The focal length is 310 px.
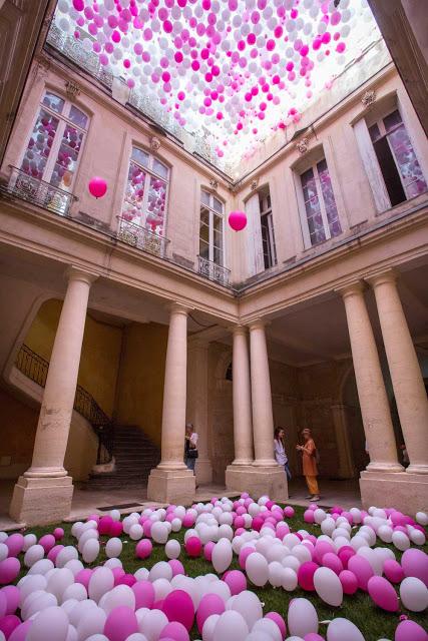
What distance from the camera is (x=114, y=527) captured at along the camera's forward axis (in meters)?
4.11

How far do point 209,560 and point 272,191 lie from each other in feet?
31.7

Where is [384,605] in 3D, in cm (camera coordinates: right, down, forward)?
(124, 208, 223)

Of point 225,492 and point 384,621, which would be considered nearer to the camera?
point 384,621

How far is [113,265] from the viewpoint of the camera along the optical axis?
685 cm

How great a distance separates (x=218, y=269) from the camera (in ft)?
31.8

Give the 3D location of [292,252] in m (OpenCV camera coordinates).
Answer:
(2.23, -1.93, 8.74)

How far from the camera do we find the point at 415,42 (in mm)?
2766

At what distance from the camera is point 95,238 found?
6.54 metres

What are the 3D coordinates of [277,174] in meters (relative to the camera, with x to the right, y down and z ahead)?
(2.06, -4.76, 10.01)

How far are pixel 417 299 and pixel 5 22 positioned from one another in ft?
30.8

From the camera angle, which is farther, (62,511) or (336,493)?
(336,493)

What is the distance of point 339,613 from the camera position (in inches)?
89.8

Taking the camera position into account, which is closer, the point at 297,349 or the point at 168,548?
the point at 168,548

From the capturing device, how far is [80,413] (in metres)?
10.9

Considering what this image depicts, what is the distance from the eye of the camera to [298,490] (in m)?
8.82

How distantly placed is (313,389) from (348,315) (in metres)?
6.81

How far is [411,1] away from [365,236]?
5.22m

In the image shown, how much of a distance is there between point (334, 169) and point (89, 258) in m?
6.80

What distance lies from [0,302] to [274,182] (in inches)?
347

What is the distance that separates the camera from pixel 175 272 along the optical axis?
25.7ft

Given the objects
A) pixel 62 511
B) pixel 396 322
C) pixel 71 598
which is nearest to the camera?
pixel 71 598

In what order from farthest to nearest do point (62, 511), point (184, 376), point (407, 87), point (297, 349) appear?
point (297, 349) → point (184, 376) → point (62, 511) → point (407, 87)
